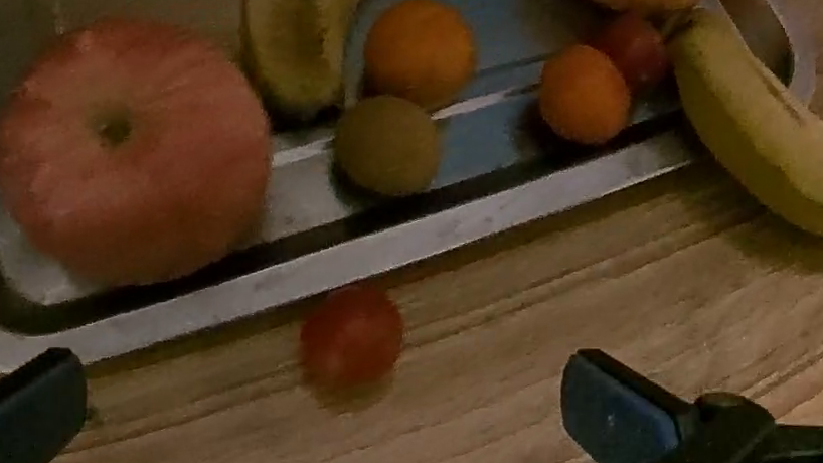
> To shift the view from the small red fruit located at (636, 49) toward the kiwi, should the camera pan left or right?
Left
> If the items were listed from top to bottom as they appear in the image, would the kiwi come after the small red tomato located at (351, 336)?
No
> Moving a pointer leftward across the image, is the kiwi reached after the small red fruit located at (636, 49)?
Yes
